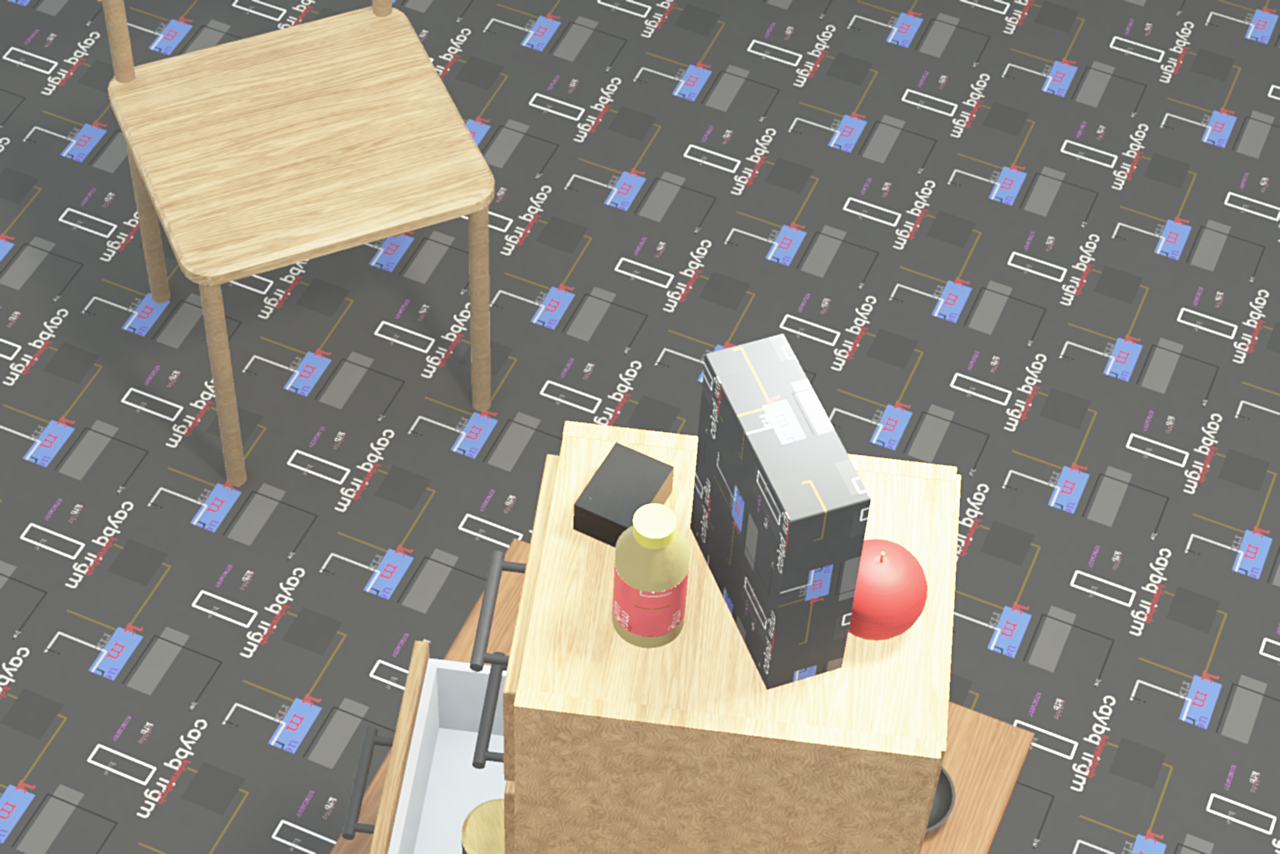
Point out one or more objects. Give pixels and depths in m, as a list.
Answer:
- bottle (650,579): 1.812 m

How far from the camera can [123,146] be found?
4135 mm

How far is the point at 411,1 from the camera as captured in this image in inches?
172.34

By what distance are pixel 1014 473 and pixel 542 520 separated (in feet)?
6.286

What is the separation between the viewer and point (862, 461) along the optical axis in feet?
6.544

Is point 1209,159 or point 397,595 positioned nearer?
point 397,595

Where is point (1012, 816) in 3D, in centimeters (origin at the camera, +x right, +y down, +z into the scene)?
(49.6, 51.8, 341.2)

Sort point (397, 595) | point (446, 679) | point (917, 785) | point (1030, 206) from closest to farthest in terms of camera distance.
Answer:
point (917, 785) → point (446, 679) → point (397, 595) → point (1030, 206)

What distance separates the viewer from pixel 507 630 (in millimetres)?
2584

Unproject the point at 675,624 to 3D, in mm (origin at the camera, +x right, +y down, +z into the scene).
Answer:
(26, 144, 1868)

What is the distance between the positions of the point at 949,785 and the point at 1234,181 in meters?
1.984

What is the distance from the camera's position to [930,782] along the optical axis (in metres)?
1.854

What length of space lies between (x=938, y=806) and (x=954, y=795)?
2.1 cm

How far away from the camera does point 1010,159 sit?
419.0 centimetres

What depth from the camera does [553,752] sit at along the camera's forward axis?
1885 millimetres

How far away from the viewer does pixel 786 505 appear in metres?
1.708

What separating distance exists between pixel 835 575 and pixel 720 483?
11.8 centimetres

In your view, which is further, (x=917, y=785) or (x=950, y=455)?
(x=950, y=455)
